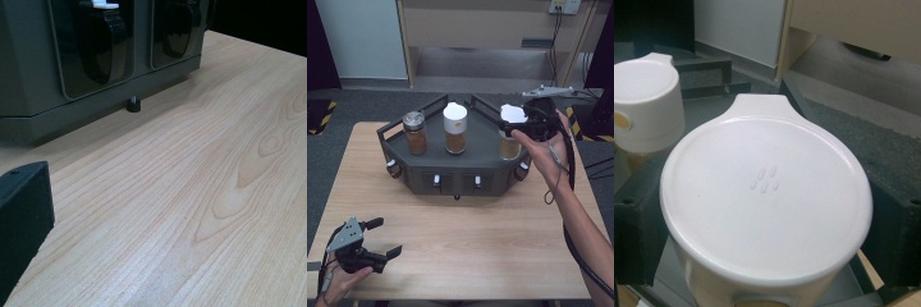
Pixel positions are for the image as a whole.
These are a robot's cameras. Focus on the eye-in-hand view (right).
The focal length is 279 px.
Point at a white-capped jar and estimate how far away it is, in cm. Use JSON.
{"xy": [768, 205], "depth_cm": 7.6}
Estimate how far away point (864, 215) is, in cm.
7.4
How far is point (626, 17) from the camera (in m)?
1.661
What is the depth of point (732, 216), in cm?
7.3
